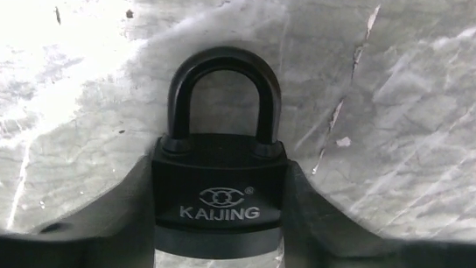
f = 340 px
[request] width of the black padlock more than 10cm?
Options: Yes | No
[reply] No
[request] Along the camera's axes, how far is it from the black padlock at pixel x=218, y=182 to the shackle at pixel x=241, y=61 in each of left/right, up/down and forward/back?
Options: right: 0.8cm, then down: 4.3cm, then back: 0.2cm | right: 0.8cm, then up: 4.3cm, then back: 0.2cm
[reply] right: 0.8cm, then up: 4.3cm, then back: 0.2cm
